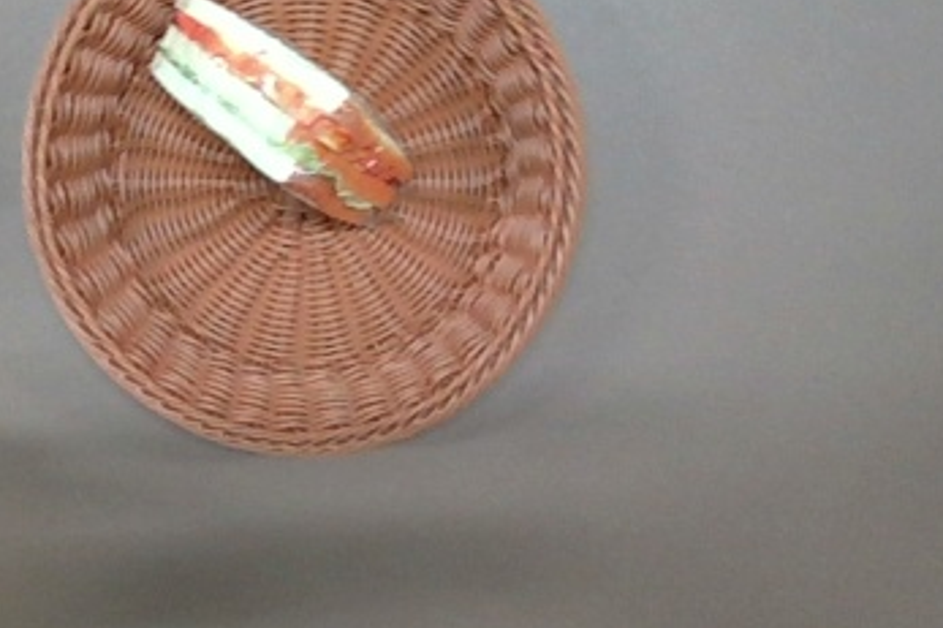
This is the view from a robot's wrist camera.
> Splitting the image down the middle, would the right piece hold less or more of the basket at (x=275, y=324) than the left piece?
less
> Is the plastic-wrapped triangular white-bread sandwich less likely than the basket at (x=275, y=324) to fit entirely within the robot hand?
no
> In photo terms, if a rope tied to the basket at (x=275, y=324) is pulled rightwards, does the basket at (x=275, y=324) move away from the centre or toward the centre?
toward the centre
